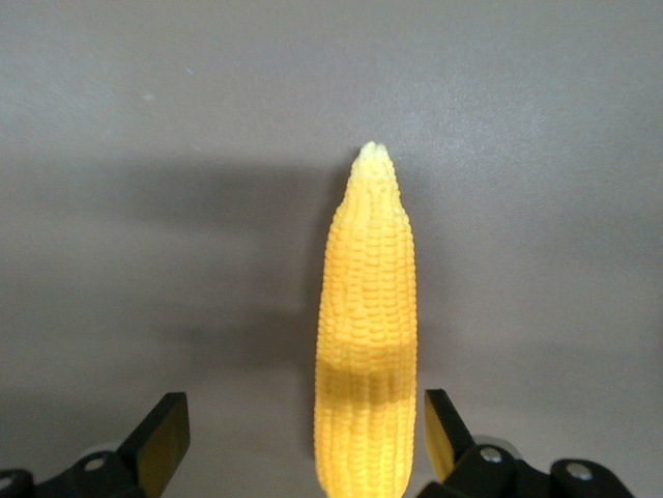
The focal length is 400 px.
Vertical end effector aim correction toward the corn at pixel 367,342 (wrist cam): up
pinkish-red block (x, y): pinkish-red block not visible
